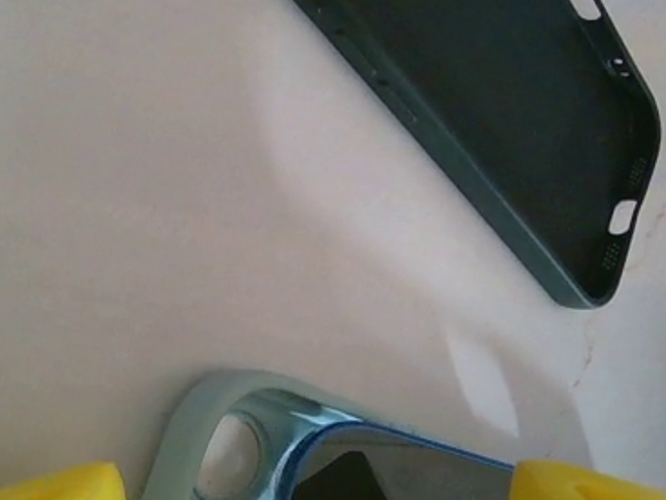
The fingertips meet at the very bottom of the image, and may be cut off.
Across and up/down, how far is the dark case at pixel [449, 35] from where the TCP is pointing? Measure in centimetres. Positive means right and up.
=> [3.0, 4.3]
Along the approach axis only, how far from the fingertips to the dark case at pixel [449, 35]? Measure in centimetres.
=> 9.4
